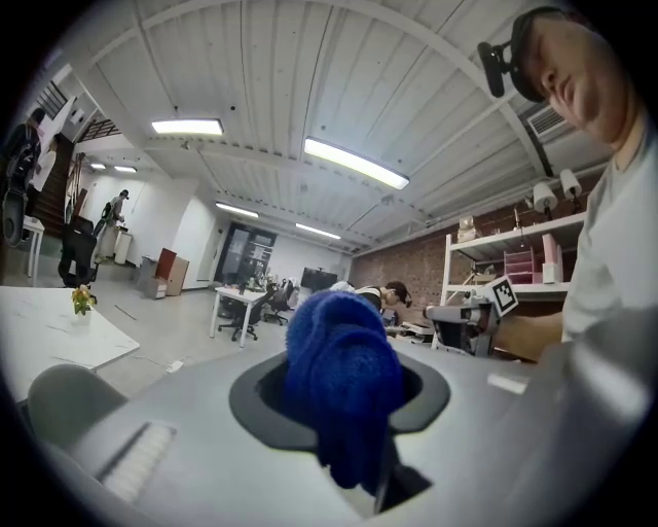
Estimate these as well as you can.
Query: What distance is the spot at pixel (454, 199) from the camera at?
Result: Around 76.9in.
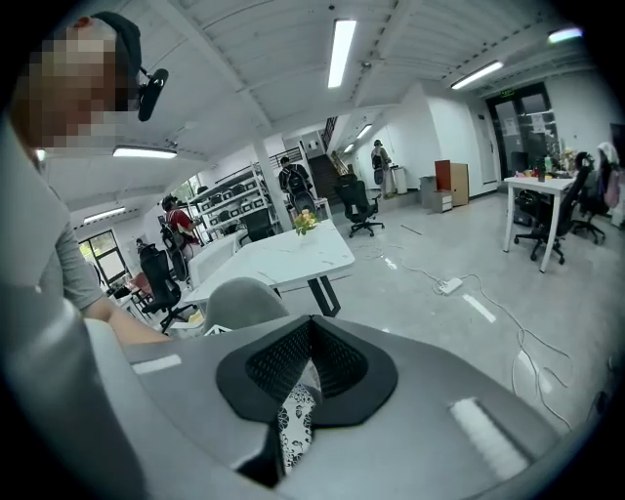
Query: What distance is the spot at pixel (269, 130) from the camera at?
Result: Around 113.9in.
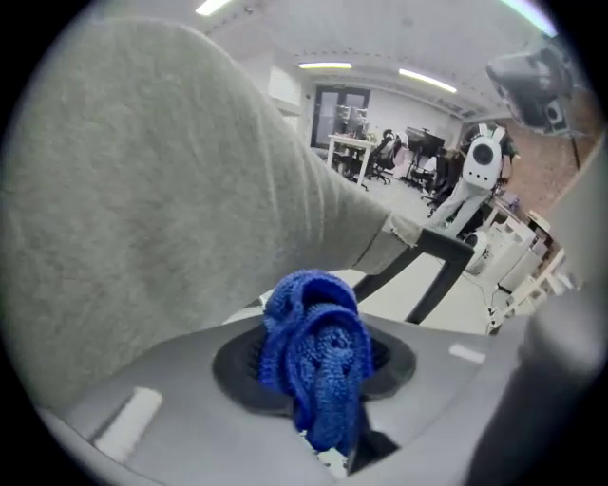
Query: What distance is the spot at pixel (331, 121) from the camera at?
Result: Around 165.3in.
